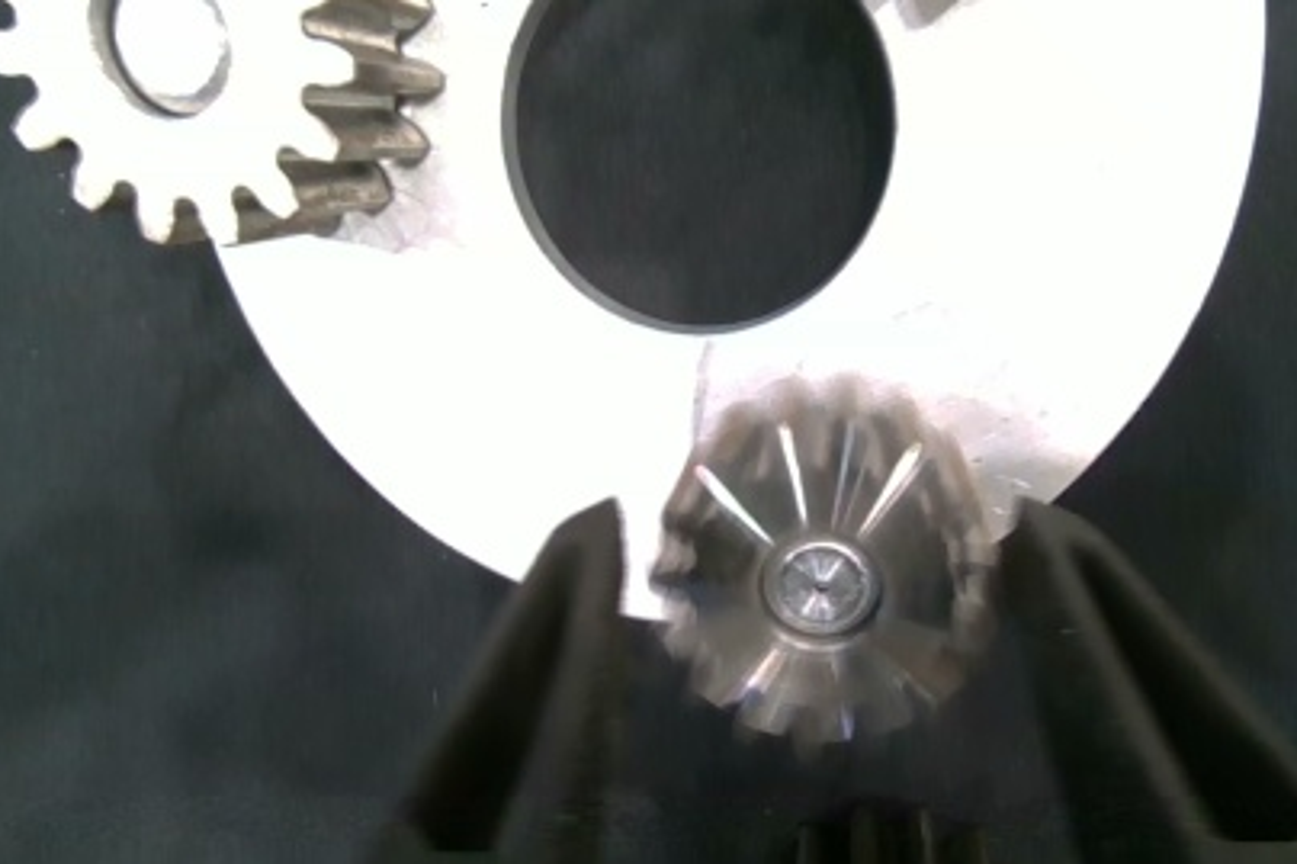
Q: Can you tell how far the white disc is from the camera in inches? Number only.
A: 5.8
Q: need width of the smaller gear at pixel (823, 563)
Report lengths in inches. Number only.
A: 1.5
